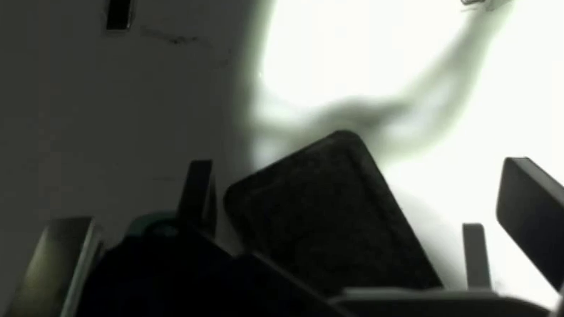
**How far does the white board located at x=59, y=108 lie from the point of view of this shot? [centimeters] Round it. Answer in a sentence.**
In this image, the depth of the white board located at x=59, y=108 is roughly 21 centimeters.

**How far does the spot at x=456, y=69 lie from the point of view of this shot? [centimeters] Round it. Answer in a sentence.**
In this image, the depth of the spot at x=456, y=69 is roughly 20 centimeters.

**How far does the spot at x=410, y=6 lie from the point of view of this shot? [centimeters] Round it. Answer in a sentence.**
In this image, the depth of the spot at x=410, y=6 is roughly 21 centimeters.

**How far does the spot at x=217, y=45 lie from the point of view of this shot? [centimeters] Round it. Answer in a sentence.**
In this image, the depth of the spot at x=217, y=45 is roughly 21 centimeters.

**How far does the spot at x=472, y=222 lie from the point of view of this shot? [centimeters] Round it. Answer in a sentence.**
In this image, the depth of the spot at x=472, y=222 is roughly 19 centimeters.

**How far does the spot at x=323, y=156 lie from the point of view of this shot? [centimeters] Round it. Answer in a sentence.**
In this image, the depth of the spot at x=323, y=156 is roughly 19 centimeters.

